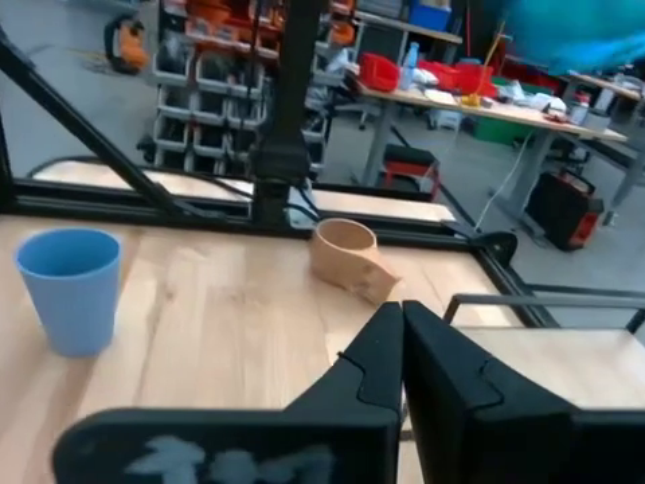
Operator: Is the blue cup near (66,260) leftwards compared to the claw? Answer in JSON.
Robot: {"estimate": true}
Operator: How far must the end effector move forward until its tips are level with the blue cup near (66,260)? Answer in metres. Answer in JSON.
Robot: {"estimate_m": 0.287}
